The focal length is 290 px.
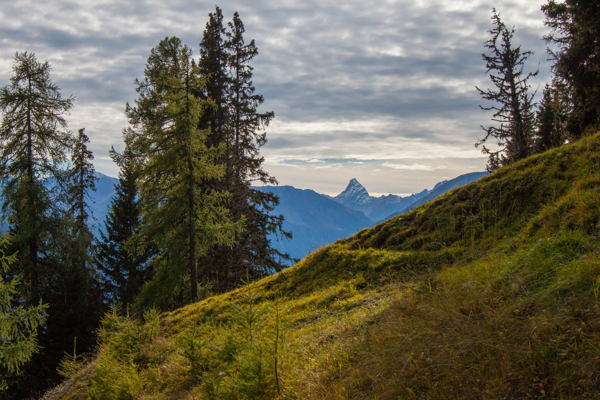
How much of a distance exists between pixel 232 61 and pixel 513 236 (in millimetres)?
22383

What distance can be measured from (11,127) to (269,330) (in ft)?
64.4

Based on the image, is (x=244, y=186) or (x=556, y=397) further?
(x=244, y=186)

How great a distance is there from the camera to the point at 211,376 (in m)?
3.96

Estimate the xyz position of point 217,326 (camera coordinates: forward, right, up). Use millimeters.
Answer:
(7617, -2180, -3340)

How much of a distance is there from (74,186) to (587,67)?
29682 millimetres

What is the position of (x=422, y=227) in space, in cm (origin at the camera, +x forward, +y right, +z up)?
(794, 336, -77)

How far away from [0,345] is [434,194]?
670 inches

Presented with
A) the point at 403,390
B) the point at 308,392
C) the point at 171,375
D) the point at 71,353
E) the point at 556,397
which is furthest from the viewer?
the point at 71,353

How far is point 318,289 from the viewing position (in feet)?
25.6

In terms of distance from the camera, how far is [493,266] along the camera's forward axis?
388 cm

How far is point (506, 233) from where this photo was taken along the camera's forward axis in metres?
5.55

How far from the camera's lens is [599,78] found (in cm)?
1392

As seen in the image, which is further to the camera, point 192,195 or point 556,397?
point 192,195

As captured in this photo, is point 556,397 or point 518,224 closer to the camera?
point 556,397

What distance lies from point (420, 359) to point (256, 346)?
70.8 inches

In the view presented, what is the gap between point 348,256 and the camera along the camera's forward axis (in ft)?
28.2

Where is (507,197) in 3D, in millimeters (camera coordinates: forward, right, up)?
(6586, 4734, 63)

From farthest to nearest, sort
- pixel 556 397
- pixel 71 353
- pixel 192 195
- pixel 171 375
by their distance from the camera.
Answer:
pixel 71 353, pixel 192 195, pixel 171 375, pixel 556 397

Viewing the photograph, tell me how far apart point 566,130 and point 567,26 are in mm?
5898

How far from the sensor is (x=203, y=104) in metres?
15.9

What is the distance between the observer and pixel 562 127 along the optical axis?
16.6 meters

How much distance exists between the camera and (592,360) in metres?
2.07
